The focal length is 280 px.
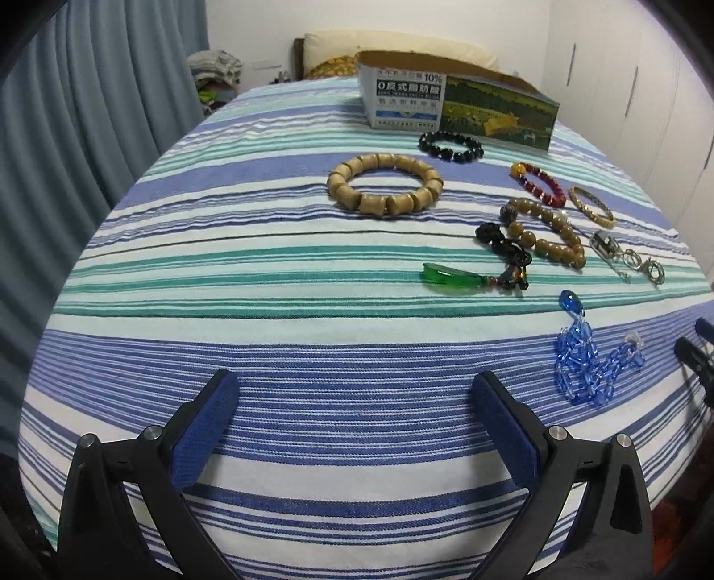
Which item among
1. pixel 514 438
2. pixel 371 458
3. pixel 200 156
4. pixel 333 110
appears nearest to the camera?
pixel 514 438

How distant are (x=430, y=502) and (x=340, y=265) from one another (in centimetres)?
12.2

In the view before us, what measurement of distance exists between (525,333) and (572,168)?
33.8 centimetres

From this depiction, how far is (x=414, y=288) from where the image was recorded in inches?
5.49

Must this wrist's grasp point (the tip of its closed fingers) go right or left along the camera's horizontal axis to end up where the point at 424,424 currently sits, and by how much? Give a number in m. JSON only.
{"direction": "right", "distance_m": 0.028}

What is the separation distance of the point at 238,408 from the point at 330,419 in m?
0.04

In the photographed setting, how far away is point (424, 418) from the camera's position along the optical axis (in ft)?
0.33

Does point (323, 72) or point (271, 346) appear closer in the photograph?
point (271, 346)

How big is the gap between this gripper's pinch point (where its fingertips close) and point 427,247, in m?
0.08

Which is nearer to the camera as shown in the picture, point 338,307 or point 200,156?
point 338,307

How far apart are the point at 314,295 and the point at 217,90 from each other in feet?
7.79

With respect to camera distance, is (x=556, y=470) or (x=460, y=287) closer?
(x=556, y=470)

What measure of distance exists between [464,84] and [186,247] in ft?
1.09

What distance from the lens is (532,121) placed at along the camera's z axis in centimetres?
25.9

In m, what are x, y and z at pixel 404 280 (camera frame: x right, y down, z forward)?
(0.026, -0.008, 0.143)

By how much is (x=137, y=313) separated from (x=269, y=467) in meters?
0.12

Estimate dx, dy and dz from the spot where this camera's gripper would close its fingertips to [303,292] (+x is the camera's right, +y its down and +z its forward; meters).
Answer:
(-0.025, -0.036, 0.007)

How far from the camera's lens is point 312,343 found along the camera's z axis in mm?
121

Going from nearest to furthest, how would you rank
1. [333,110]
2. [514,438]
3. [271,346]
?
[514,438], [271,346], [333,110]

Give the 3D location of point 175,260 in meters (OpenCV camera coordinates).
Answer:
(-0.119, -0.023, 0.154)

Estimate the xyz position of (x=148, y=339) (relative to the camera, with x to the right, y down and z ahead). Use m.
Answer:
(-0.112, 0.024, 0.118)

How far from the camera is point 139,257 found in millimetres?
158

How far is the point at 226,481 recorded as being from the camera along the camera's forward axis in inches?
3.19

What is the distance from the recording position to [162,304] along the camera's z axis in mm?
133

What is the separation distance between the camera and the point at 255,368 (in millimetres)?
113

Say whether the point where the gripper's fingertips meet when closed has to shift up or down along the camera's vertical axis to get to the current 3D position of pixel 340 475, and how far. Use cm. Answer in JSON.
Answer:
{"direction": "down", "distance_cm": 3.2}

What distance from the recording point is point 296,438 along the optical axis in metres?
0.10
